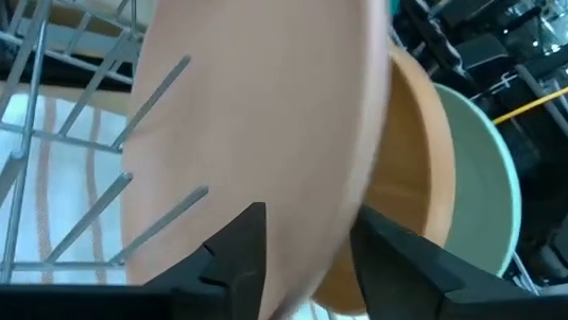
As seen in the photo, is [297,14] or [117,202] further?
[117,202]

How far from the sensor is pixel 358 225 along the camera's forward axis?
93 millimetres

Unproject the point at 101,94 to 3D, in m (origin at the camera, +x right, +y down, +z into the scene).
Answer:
(-0.156, -0.056, 0.284)

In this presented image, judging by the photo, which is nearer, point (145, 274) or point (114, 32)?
point (145, 274)

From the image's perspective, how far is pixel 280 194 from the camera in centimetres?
12.3

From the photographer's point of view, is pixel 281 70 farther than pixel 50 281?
No

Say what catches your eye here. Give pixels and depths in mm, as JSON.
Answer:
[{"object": "brown plate", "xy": [418, 177], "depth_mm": 172}]

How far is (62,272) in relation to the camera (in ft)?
0.677

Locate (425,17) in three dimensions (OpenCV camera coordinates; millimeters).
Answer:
(765, -774, 1891)

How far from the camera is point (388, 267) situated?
0.076m

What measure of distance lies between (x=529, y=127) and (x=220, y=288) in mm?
1109

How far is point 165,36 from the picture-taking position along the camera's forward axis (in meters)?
0.196

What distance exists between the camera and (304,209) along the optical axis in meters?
0.110

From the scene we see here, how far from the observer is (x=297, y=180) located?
11.7 centimetres

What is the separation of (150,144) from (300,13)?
119mm

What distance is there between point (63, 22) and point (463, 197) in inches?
14.42

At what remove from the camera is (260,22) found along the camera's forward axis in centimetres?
15.0

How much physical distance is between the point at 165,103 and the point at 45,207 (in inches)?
4.47
